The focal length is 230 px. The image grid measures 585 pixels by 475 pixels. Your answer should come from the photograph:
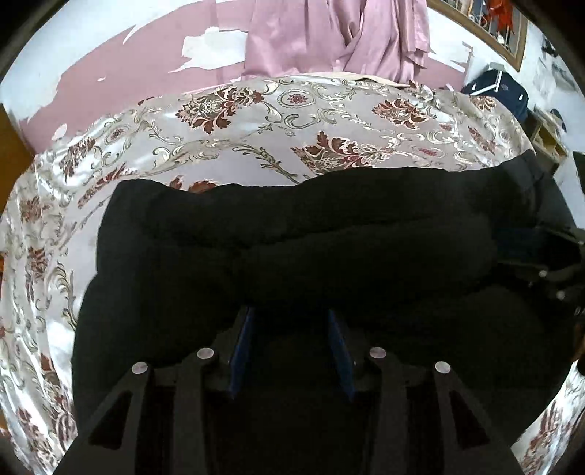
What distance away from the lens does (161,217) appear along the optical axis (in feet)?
0.403

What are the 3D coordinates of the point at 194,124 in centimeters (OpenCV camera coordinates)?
(-20.0, -27.3, 38.7)

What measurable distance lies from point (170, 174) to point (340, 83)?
0.612 meters

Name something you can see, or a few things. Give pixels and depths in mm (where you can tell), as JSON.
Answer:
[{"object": "black garment", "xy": [293, 233], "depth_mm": 118}, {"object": "glossy floral bedspread", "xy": [219, 139], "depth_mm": 367}, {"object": "pink wall", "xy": [120, 91]}, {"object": "mauve curtain", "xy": [328, 37]}]

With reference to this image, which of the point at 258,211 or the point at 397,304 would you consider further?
the point at 258,211

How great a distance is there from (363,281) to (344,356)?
41 mm

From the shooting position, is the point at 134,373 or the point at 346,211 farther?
the point at 346,211

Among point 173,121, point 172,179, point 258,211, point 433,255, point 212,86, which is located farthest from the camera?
point 212,86

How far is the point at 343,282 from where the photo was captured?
106mm

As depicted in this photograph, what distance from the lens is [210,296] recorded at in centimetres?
10.9

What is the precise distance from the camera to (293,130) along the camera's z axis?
15.26 inches

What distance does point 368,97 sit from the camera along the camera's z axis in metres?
0.459

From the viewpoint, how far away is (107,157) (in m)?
0.364

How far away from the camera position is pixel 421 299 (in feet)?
0.327

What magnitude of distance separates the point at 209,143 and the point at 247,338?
37.0 cm

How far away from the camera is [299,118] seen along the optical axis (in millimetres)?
396

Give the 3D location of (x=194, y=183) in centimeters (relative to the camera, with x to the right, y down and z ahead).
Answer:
(-10.5, -7.8, 22.4)

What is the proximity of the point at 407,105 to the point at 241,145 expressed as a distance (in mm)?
478
